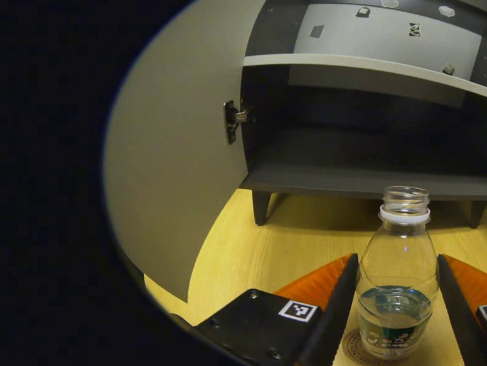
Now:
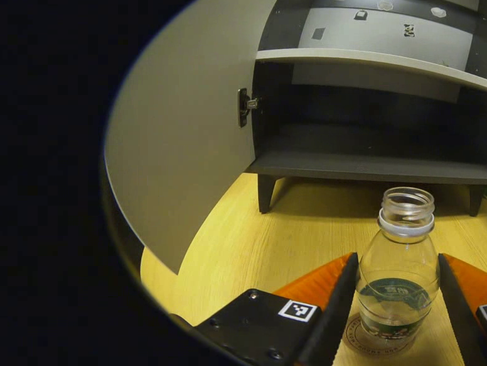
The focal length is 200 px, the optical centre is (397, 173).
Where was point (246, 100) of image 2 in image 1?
[234, 114]
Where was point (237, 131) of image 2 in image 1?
[226, 148]
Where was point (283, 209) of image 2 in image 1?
[279, 220]
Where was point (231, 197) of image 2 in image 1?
[226, 211]
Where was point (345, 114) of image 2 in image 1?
[344, 117]
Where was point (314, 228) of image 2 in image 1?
[311, 243]
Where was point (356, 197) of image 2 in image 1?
[354, 211]
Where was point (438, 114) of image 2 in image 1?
[441, 120]
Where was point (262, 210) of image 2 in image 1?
[258, 222]
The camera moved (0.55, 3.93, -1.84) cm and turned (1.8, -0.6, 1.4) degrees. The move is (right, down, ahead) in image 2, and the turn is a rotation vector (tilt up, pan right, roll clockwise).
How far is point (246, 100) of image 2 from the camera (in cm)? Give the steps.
In image 1: (234, 114)
Lens distortion: too large to triangulate
Depth: about 19.6 cm
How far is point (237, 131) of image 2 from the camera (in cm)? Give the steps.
In image 1: (226, 148)
Lens distortion: too large to triangulate
Depth: about 19.6 cm
